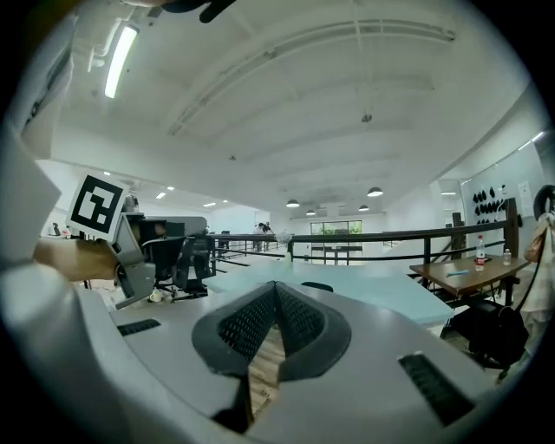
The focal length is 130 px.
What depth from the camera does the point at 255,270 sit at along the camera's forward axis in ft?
3.209

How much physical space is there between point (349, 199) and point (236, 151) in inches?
223.45

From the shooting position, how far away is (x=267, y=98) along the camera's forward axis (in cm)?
203.1

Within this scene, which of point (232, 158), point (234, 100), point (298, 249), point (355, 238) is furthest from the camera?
point (298, 249)

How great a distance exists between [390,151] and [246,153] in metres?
4.552

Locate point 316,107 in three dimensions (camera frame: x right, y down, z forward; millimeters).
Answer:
(839, -2363, 2196)

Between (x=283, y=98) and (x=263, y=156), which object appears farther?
(x=263, y=156)

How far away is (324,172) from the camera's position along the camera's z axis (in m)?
4.663

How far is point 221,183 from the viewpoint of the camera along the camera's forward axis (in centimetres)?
419.8

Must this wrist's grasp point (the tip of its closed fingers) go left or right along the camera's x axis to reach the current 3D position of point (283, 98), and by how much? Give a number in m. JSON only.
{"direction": "right", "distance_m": 0.125}

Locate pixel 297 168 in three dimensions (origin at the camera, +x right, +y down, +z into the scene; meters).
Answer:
(0.771, -1.877, 4.657)

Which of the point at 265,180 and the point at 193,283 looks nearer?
the point at 193,283

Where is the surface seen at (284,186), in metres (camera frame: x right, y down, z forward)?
(0.359, -1.542, 5.984)

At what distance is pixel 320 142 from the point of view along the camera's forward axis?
10.778 feet

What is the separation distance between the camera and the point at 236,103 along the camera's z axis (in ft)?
6.824

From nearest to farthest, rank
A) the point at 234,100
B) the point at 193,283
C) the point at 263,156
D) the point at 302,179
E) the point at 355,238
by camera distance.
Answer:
the point at 355,238, the point at 193,283, the point at 234,100, the point at 263,156, the point at 302,179

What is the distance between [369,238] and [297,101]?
2.797 metres

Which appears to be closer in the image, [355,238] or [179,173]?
[355,238]

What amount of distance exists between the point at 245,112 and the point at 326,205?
5.591 meters

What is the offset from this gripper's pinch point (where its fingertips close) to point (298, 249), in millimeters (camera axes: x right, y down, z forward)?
(1332, 1815, 7739)

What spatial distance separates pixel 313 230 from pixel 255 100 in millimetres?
6524

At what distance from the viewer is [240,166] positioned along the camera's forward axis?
4483mm

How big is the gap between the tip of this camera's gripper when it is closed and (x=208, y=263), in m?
1.691

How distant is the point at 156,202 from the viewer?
5.323 metres

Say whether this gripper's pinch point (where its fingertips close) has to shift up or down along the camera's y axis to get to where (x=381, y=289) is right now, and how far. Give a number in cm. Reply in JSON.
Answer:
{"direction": "down", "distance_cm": 31.6}

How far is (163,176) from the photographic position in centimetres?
269.4

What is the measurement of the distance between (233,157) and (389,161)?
4983 millimetres
